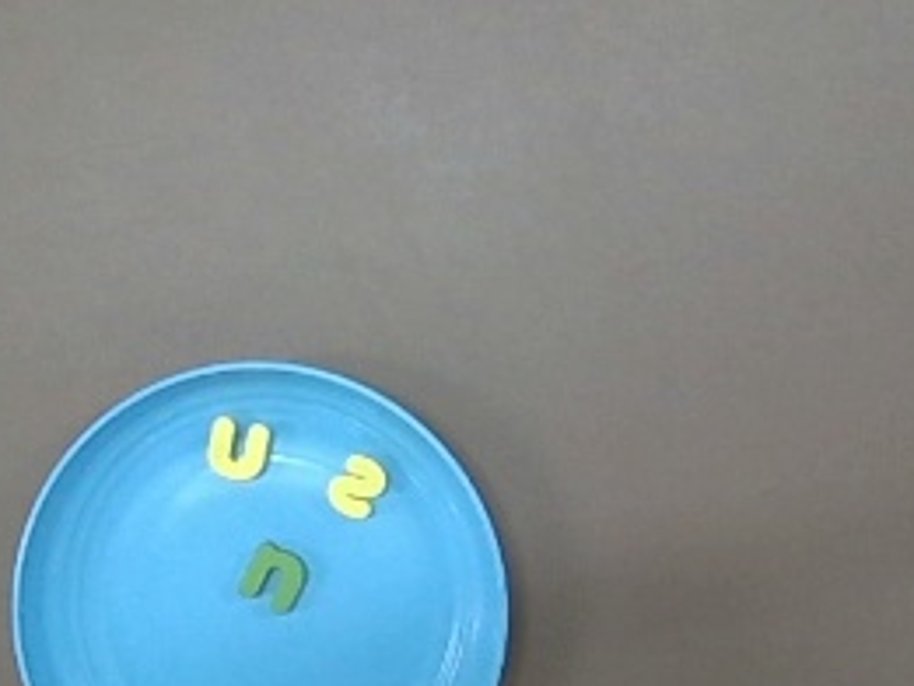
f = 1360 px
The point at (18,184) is 0.0 in above the table.
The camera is 22.0 in above the table.
